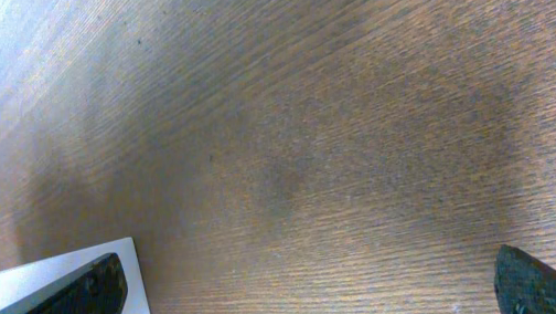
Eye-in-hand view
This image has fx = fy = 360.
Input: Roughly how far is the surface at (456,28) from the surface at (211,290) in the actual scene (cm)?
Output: 18.5
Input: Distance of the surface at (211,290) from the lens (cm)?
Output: 21.4
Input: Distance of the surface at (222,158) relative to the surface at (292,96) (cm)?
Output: 5.8
